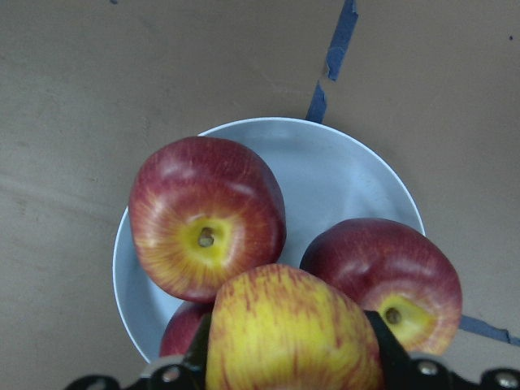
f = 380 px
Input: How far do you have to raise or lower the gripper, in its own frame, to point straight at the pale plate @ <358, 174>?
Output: 6.4 cm up.
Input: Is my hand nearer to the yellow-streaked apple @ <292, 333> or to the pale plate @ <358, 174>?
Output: The yellow-streaked apple.
